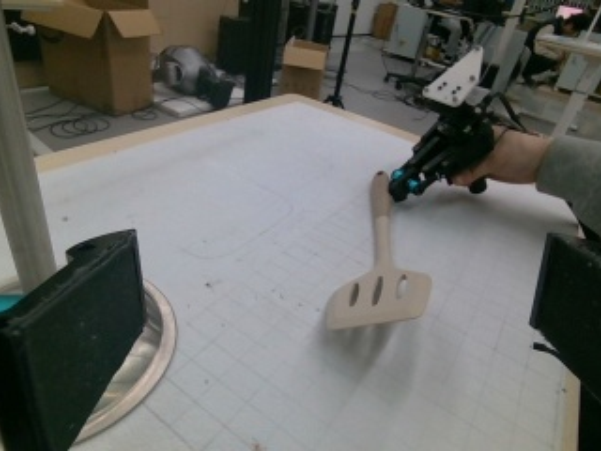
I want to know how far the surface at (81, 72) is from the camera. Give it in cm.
The estimated depth of the surface at (81, 72) from the camera is 194.2 cm.

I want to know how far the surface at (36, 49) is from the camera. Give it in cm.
The estimated depth of the surface at (36, 49) from the camera is 201.2 cm.

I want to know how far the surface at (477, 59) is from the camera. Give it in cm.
The estimated depth of the surface at (477, 59) from the camera is 43.5 cm.

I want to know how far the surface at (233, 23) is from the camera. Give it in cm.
The estimated depth of the surface at (233, 23) from the camera is 269.3 cm.

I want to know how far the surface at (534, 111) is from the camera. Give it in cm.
The estimated depth of the surface at (534, 111) from the camera is 356.9 cm.

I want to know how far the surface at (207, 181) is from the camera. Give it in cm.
The estimated depth of the surface at (207, 181) from the camera is 46.5 cm.

